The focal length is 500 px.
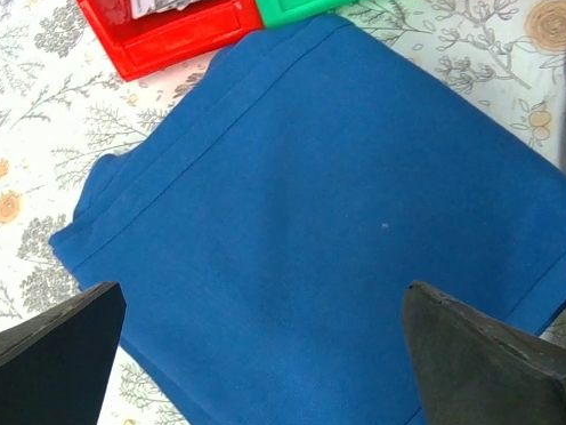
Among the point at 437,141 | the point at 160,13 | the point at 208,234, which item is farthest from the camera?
the point at 160,13

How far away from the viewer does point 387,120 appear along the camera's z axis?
1.046ft

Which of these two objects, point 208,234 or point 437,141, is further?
point 208,234

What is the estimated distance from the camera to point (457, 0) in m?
0.356

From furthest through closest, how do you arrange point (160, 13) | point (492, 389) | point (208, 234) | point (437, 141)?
point (160, 13)
point (208, 234)
point (437, 141)
point (492, 389)

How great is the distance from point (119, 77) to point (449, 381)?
0.348 metres

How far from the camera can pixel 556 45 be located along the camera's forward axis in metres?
0.333

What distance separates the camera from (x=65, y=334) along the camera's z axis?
10.6cm

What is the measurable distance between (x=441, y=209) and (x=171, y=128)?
0.193 meters

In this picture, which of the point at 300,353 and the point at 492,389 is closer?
the point at 492,389

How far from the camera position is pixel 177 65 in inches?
16.10

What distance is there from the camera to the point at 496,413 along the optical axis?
0.090m

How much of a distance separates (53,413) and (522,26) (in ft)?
1.181

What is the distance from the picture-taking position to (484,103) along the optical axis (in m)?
0.338

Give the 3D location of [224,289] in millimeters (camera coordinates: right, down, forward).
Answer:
(-40, 52, 329)

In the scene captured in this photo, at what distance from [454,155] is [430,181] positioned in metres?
0.020

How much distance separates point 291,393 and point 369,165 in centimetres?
15.3

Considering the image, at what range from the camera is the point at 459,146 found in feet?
0.981

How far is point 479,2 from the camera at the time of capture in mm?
352

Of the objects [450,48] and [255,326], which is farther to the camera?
[450,48]

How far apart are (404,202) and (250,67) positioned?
0.142m

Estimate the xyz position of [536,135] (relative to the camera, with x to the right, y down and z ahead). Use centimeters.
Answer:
(16.4, -4.9, 32.6)

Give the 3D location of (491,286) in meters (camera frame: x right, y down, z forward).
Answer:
(0.120, 0.043, 0.287)
